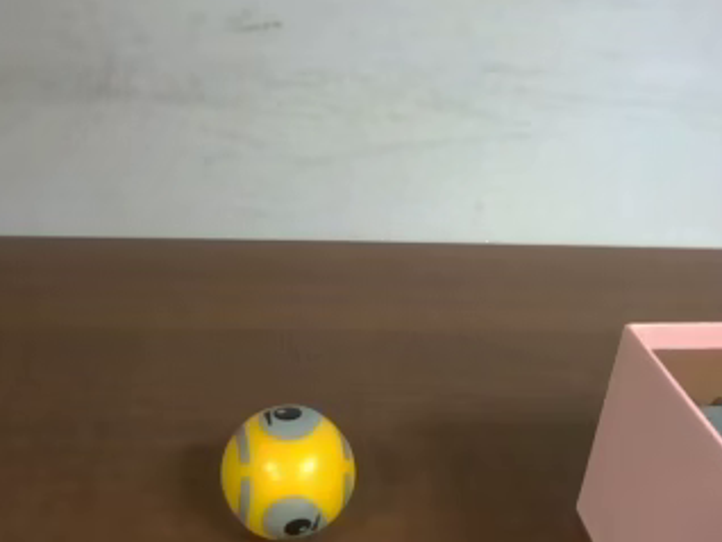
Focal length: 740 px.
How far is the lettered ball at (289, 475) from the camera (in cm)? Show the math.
Physical span ≈ 5.6 cm
Opposite edges: (240, 426), (333, 519)
Apparent span = √((333 − 240)² + (519 − 426)²) = 132 px
Depth = focal length × physical span ÷ apparent span = 740 × 5.6 ÷ 132 = 31.4 cm
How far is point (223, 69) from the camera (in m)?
0.553
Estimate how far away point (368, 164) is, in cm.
59.6
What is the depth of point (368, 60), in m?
0.555
